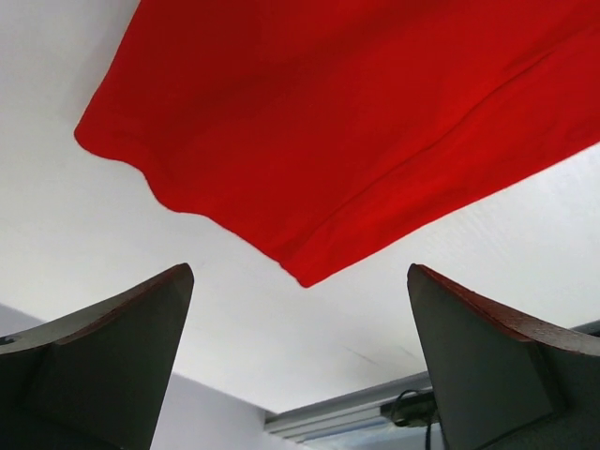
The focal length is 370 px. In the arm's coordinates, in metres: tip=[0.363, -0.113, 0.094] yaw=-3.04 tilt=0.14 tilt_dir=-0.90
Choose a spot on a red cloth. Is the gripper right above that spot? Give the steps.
Red cloth: pixel (323, 127)
Where the gripper would land: (309, 161)
Error right in the picture ≈ 0.007 m
Error up in the picture ≈ 0.022 m
Picture right, in the arm's axes = (cos(yaw), sin(yaw)) = (cos(-3.04), sin(-3.04)) = (-0.995, -0.101)
Picture up, in the arm's axes = (-sin(yaw), cos(yaw)) = (0.101, -0.995)
Move = error right * picture right + error up * picture up = 0.007 * (-0.995, -0.101) + 0.022 * (0.101, -0.995) = (-0.005, -0.023) m
New position = tip + move = (0.363, -0.113) + (-0.005, -0.023) = (0.358, -0.136) m
Length of the move = sqrt((-0.005)^2 + (-0.023)^2) = 0.024 m
Lined up (within 0.02 m)? 0.024 >= 0.02, so no
